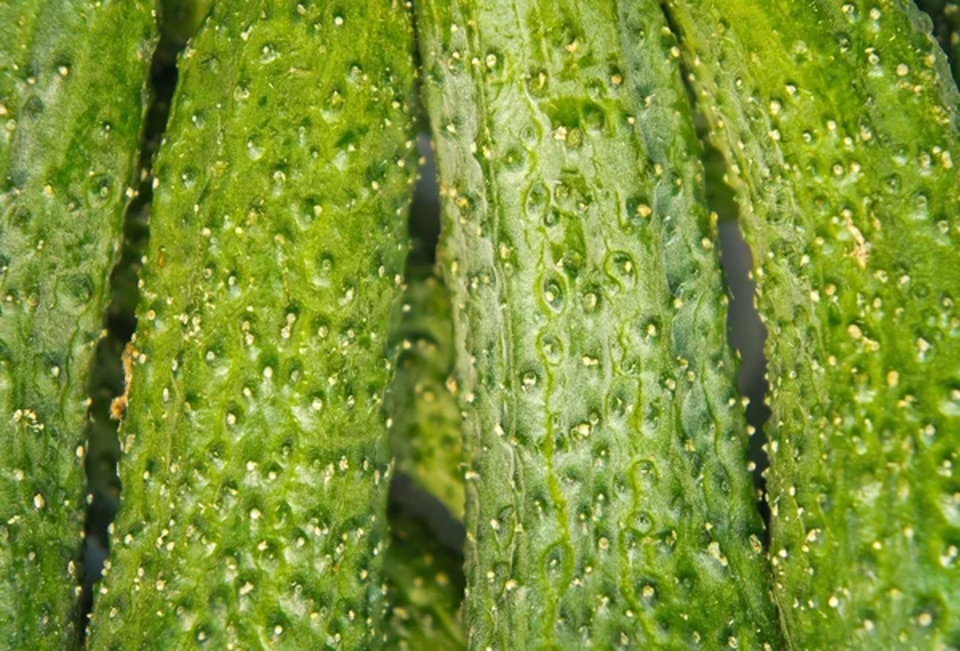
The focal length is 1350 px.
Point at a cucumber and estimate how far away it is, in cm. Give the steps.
Location: (426, 392)
Endpoints: (420, 271), (455, 517)
Apparent size = sqrt((455 - 420)^2 + (517 - 271)^2) = 248 px
True size: about 3.8 cm
Distance from the camera = focal length * true size / apparent size = 1350 * 3.8 / 248 = 20.7 cm
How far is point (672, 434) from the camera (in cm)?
17.8
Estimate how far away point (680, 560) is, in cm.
17.8
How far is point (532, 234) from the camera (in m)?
0.177
